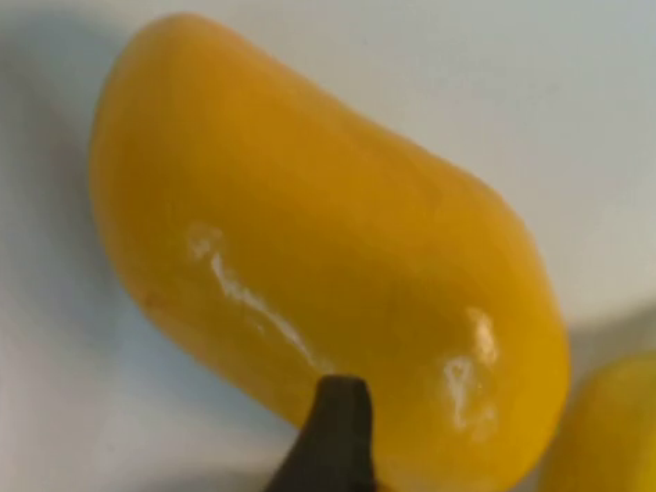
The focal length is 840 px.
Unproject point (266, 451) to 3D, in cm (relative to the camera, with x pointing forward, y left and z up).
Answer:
(20.9, 1.5, -5.2)

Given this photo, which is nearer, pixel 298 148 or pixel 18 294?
pixel 298 148

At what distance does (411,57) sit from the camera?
223 mm

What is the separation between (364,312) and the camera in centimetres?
15.9

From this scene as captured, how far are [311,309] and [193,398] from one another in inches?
2.40

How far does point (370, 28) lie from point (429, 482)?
0.12m

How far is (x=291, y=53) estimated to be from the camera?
0.708 ft

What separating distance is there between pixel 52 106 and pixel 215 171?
6.5 cm

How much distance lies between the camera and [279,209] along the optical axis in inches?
6.26

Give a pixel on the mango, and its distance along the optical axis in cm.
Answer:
(316, 270), 15.9 cm

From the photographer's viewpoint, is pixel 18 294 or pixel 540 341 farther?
pixel 18 294

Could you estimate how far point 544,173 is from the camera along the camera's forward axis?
0.23m

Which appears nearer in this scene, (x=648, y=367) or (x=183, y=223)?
(x=183, y=223)

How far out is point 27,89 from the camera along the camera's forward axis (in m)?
0.20

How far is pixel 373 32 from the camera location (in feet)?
0.72

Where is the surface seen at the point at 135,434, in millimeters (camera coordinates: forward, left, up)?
(202, 47, -46)

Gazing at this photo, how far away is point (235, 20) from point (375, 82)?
0.04 meters

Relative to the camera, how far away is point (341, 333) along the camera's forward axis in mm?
159
